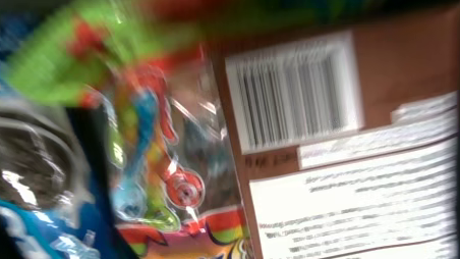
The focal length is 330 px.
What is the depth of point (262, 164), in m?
0.104
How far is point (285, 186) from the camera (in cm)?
10.6
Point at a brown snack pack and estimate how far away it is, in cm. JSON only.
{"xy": [337, 93], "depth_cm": 9.8}
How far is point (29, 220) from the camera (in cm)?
13.5
